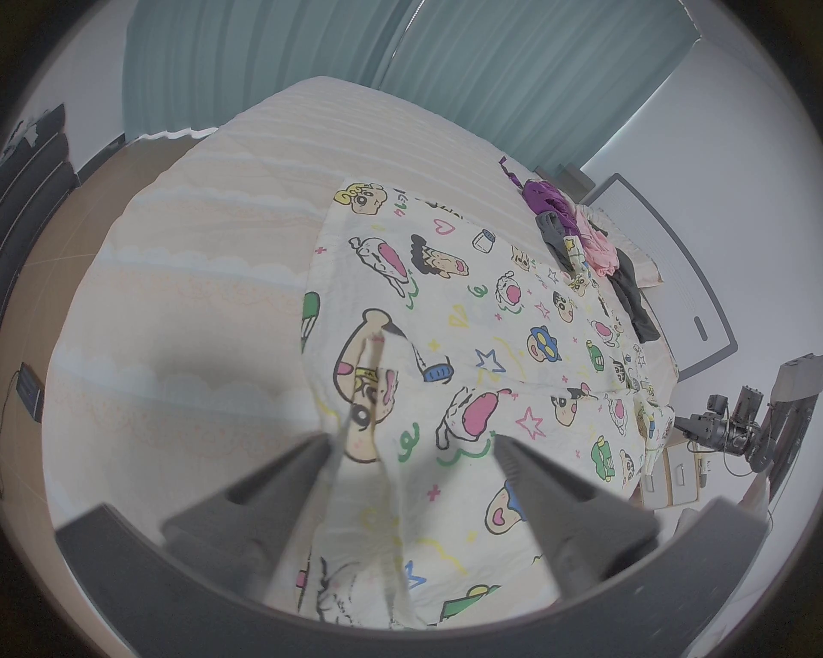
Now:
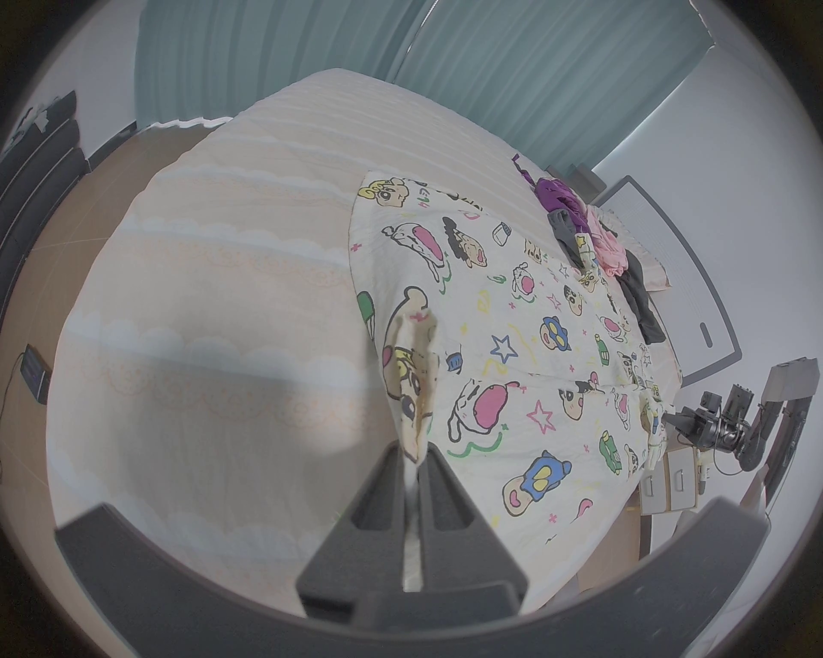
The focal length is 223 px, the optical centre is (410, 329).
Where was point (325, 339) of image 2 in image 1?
[294, 371]
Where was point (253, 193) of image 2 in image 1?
[224, 216]
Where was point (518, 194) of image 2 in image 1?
[504, 197]
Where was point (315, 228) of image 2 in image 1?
[286, 250]
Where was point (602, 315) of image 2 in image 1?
[593, 320]
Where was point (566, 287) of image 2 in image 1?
[555, 293]
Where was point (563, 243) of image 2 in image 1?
[552, 247]
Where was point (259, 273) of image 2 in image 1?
[228, 303]
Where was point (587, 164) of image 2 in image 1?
[575, 163]
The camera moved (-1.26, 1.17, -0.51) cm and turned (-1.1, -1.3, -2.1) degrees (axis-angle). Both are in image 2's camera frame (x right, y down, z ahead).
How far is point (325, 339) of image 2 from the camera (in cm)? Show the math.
Match in image 1: (294, 371)
Lens distortion: too large to triangulate
Depth ≈ 10.9 cm
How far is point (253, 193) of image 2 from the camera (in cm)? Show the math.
Match in image 1: (224, 216)
Lens distortion: too large to triangulate
Depth ≈ 13.0 cm
